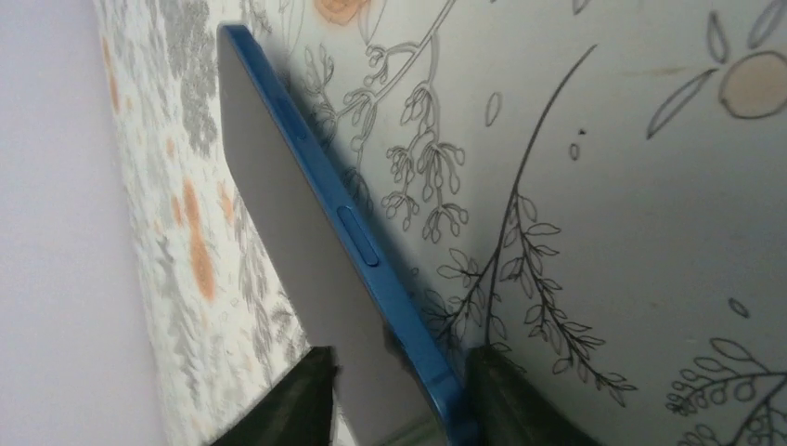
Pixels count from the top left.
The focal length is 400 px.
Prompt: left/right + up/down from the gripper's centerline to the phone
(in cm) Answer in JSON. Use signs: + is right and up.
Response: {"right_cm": -1.2, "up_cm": 0.3}

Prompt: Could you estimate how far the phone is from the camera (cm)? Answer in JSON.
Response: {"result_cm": 10.7}

